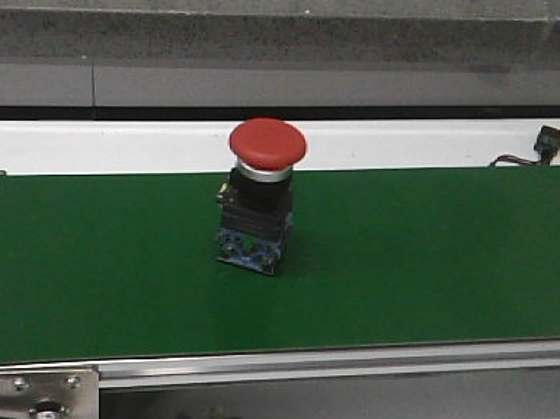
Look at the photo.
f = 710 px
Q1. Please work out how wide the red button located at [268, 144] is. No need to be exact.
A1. About 4 cm across.

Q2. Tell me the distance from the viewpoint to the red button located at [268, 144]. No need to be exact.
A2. 35 cm or so.

